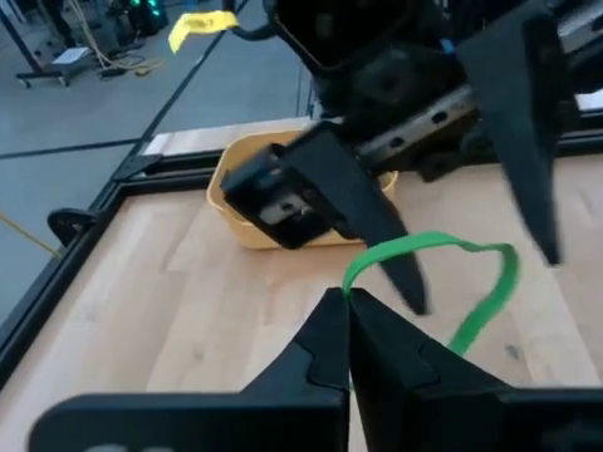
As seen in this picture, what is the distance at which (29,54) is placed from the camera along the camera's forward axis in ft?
12.891

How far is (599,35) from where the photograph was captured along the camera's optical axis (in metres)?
0.153

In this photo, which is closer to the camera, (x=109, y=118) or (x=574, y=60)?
(x=574, y=60)

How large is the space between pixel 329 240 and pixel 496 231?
176 millimetres

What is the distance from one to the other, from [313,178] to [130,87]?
3848 millimetres

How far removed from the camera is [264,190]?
192mm

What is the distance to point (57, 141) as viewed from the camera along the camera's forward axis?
2956 mm

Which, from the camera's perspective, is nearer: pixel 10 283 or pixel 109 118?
pixel 10 283

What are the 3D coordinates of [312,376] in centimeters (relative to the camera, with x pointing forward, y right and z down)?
(6.1, 0.2, 2.3)

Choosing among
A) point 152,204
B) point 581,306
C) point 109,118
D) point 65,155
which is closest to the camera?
point 581,306

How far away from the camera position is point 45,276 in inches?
19.23

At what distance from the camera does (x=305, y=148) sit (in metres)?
0.168

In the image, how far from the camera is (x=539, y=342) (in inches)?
12.97

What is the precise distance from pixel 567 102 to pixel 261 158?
0.124 metres

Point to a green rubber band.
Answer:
(498, 296)

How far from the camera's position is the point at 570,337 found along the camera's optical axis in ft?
1.073

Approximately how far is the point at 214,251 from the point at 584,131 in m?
0.485

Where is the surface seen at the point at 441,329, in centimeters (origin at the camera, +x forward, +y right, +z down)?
(35.6, 12.3, 9.1)
